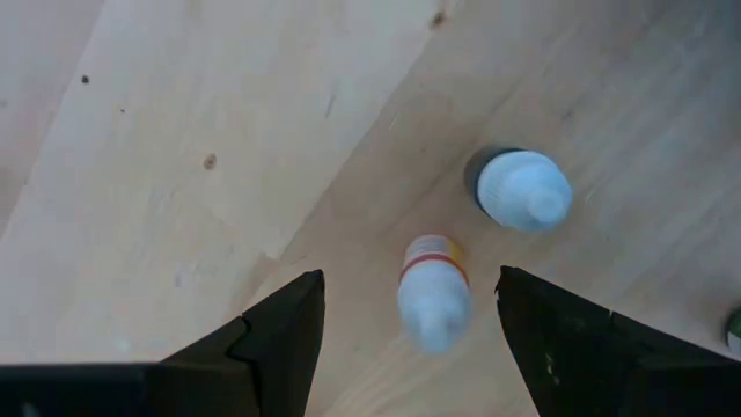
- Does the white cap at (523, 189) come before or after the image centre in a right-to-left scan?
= before
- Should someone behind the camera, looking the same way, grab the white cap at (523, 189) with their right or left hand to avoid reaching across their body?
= right
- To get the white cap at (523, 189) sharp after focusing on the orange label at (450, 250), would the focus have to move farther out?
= no
